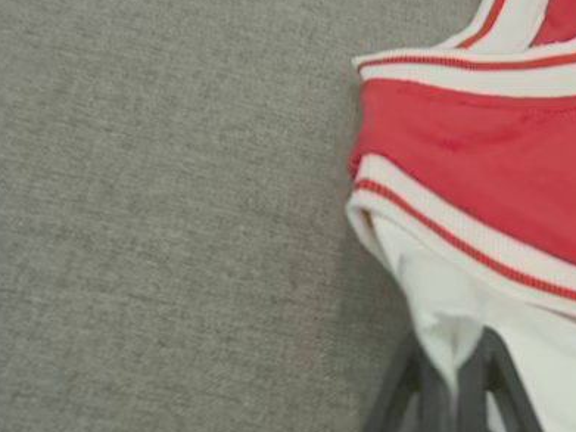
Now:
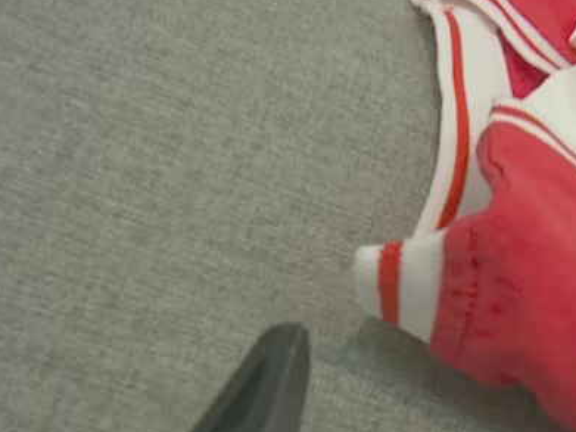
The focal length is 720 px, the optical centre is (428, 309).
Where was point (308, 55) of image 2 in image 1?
[261, 9]
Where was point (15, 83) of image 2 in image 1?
[15, 44]
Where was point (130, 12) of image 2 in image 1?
out of view
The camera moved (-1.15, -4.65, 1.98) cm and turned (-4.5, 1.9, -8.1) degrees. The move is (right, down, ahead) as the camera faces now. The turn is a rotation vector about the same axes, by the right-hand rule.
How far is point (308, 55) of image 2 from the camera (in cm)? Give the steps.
In image 1: (261, 9)
Lens distortion: small
Without the rotation = (261, 9) rotated by (4.5, -1.9, 8.1) degrees = (279, -86)
Shift in y = -86 - 55 = -141 px
Pixels from centre = -86 - 309 = -395 px
Depth = (focal length * move down - pixels from centre * move ahead) / shift = (720 * (-4.65) - (-395) * 1.98) / (-141) = (-3348 - (-782.1)) / (-141) = -2565.9 / (-141) = 18.2 cm
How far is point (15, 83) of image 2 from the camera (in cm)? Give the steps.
In image 1: (15, 44)
Lens distortion: too large to triangulate
Depth: about 14.5 cm
